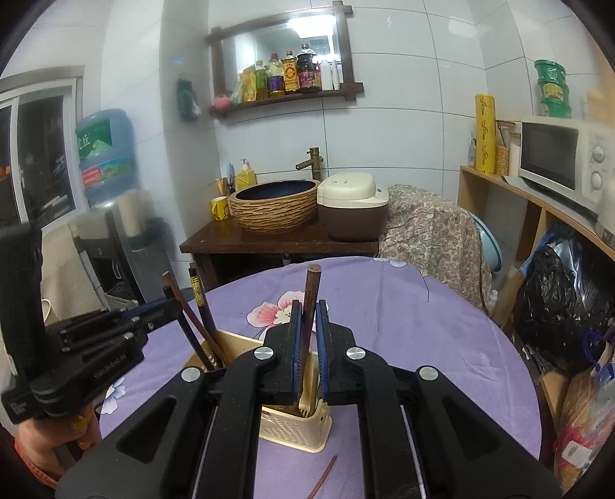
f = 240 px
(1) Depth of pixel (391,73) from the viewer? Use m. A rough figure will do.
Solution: 0.85
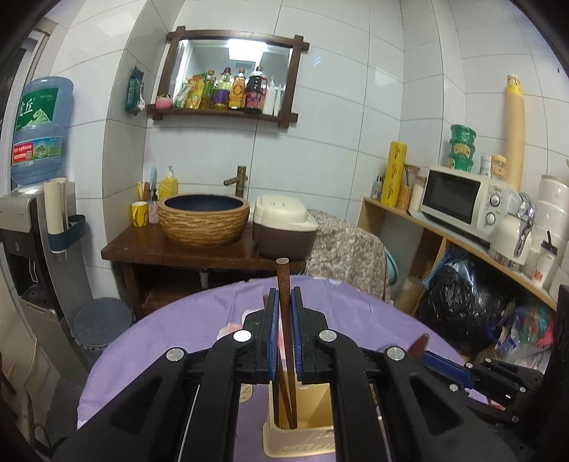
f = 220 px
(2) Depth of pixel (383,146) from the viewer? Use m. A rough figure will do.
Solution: 1.19
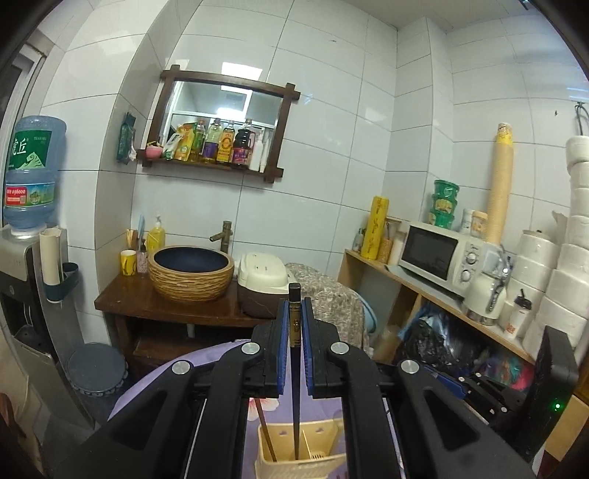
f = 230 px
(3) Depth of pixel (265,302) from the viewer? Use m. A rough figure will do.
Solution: 0.79
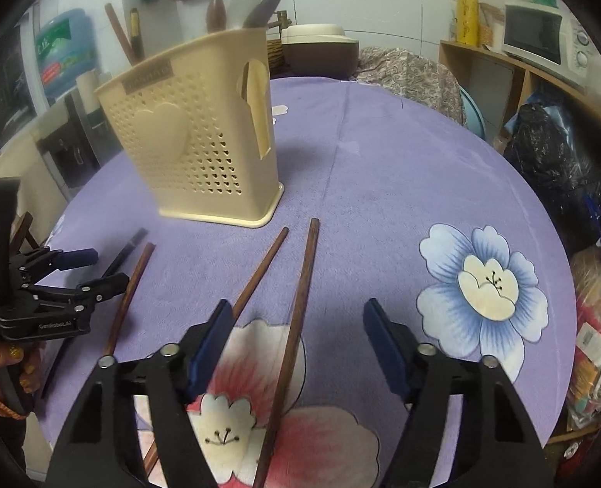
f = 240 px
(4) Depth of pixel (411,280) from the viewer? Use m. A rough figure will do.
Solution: 0.16
